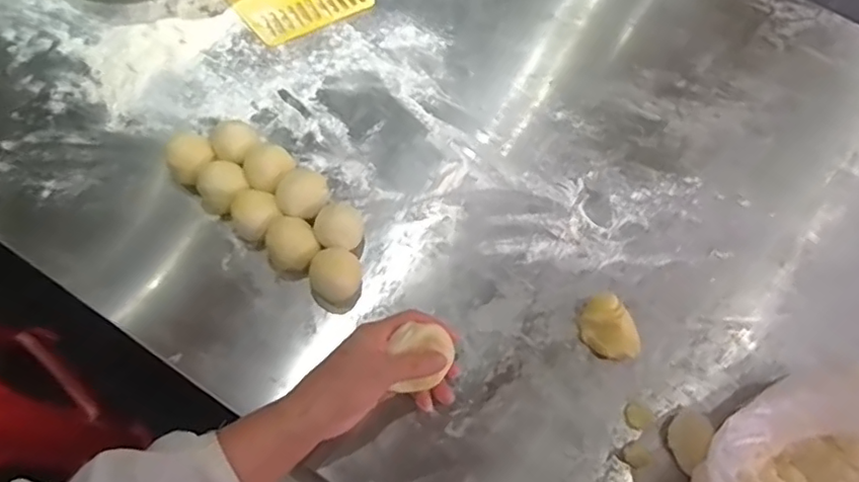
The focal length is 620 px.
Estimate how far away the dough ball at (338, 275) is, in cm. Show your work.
Edges: (336, 247), (336, 304)
Actual span: about 5.5 cm
Span in pixels = 304 - 247 = 57 px
Distance = focal length * actual span / span in pixels = 620 * 5.5 / 57 = 59.8 cm
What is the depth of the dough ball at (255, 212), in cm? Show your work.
Edges: (254, 189), (254, 243)
Actual span: about 5.4 cm
Span in pixels = 243 - 189 = 54 px
Distance = focal length * actual span / span in pixels = 620 * 5.4 / 54 = 62.0 cm
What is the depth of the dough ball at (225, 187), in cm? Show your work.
Edges: (222, 160), (222, 215)
Actual span: about 5.6 cm
Span in pixels = 215 - 160 = 55 px
Distance = focal length * actual span / span in pixels = 620 * 5.6 / 55 = 63.1 cm
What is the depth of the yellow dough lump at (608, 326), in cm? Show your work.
Edges: (608, 292), (608, 359)
Actual span: about 6.4 cm
Span in pixels = 359 - 292 = 67 px
Distance = focal length * actual span / span in pixels = 620 * 6.4 / 67 = 59.2 cm
